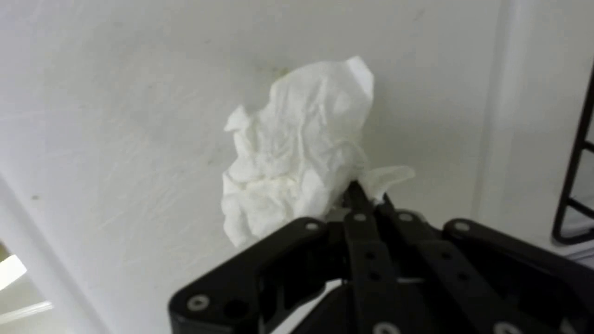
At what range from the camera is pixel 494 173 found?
0.212 metres

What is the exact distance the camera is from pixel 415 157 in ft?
0.636

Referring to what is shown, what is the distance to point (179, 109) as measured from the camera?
157mm

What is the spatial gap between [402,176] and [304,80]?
0.064 m

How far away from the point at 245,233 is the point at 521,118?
0.590 feet

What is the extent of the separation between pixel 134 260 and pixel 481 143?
213 millimetres

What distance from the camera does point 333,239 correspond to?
123 millimetres

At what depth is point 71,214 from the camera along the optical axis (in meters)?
0.176

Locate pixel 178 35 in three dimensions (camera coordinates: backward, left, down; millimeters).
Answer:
(-142, 50, -55)

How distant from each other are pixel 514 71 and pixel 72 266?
264mm

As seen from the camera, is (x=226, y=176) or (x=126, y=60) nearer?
(x=126, y=60)

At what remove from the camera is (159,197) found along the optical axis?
0.589 feet

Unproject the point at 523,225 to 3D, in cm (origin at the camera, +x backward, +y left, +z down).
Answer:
(-28.8, -19.0, 4.8)

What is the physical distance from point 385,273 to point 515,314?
0.096 feet

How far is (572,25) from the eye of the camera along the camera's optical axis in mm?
177

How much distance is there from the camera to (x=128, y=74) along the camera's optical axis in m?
0.146

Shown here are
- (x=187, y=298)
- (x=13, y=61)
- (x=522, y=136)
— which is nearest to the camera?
(x=187, y=298)

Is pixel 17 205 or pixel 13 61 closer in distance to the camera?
pixel 13 61

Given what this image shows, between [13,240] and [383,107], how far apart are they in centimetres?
20.5

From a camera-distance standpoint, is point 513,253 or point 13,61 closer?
point 513,253

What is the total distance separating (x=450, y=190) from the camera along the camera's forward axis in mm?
212

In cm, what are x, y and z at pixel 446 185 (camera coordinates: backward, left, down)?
(-20.9, -9.0, 1.0)

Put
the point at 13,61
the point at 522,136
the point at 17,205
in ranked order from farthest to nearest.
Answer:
the point at 522,136 > the point at 17,205 > the point at 13,61
